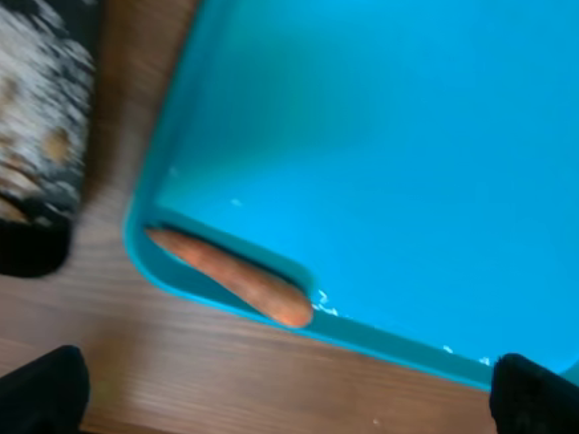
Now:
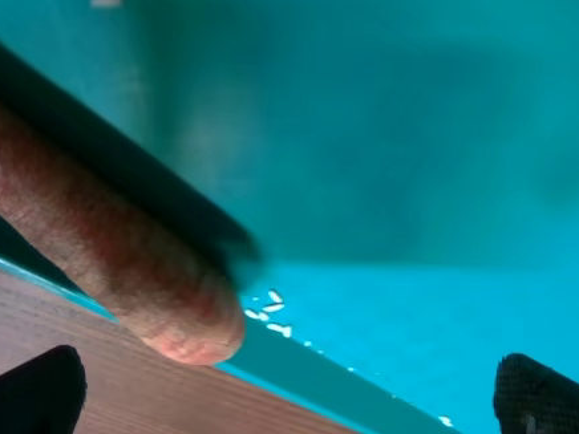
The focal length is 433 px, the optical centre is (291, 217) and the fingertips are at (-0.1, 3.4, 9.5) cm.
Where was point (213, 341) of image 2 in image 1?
[299, 310]
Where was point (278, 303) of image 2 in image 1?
[324, 296]
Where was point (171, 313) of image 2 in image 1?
[280, 300]
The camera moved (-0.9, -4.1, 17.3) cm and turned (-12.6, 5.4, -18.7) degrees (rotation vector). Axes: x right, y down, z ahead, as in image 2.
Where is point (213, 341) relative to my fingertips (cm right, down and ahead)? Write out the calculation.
Match in image 1: (299, 310)
Lens distortion: small
With the camera's turn undone = (299, 310) rotated by (12.6, -5.4, 18.7) degrees = (244, 206)
Shift in y = 206 − 341 = -135 px
Pixels from centre = 206 − 217 = -11 px
Depth = (focal length × move down − pixels from centre × move ahead) ÷ shift = (433 × (-4.1) − (-11) × 17.3) ÷ (-135) = (-1775.3 − (-190.3)) ÷ (-135) = -1585 ÷ (-135) = 11.7 cm
Right of the camera = (x − centre x) × depth ÷ focal length = (213 − 291) × 11.7 ÷ 433 = -2.1 cm
Down from the camera = (y − centre y) × depth ÷ focal length = (341 − 217) × 11.7 ÷ 433 = 3.4 cm
From the fingertips = (right, down, depth) − fingertips = (-2.1, 3.4, 11.7) − (-0.1, 3.4, 9.5) = (-2.0, 0.0, 2.2) cm
Between the fingers? no
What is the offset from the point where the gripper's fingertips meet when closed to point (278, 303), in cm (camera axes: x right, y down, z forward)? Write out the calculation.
Match in image 1: (324, 296)
Lens distortion: small
With the camera's turn undone = (324, 296) rotated by (12.6, -5.4, 18.7) degrees = (272, 201)
Shift in y = 201 − 303 = -102 px
Pixels from centre = 201 − 217 = -16 px
Depth = (focal length × move down − pixels from centre × move ahead) ÷ shift = (433 × (-4.1) − (-16) × 17.3) ÷ (-102) = (-1775.3 − (-276.8)) ÷ (-102) = -1498.5 ÷ (-102) = 14.7 cm
Right of the camera = (x − centre x) × depth ÷ focal length = (278 − 291) × 14.7 ÷ 433 = -0.4 cm
Down from the camera = (y − centre y) × depth ÷ focal length = (303 − 217) × 14.7 ÷ 433 = 2.9 cm
From the fingertips = (right, down, depth) − fingertips = (-0.4, 2.9, 14.7) − (-0.1, 3.4, 9.5) = (-0.3, -0.5, 5.2) cm
Between the fingers? no
